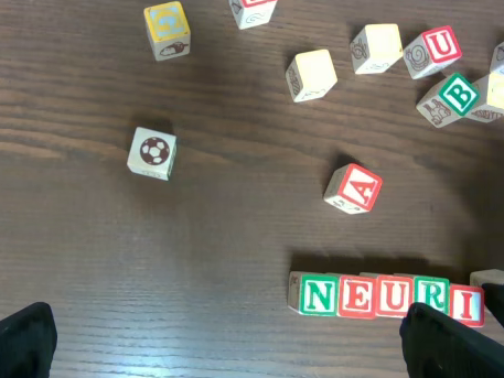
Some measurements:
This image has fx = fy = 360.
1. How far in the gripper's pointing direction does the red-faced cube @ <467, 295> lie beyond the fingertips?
14.5 cm along the approach axis.
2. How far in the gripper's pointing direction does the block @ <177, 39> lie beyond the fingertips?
23.6 cm along the approach axis.
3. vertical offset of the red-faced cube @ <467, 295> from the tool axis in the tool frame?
Shift 11.9 cm down.
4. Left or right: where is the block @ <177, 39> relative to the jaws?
Left, no doubt.
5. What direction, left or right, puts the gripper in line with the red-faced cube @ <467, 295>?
My answer: right.
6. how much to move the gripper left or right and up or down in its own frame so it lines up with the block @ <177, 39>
Shift 3.8 cm left and 6.1 cm up.
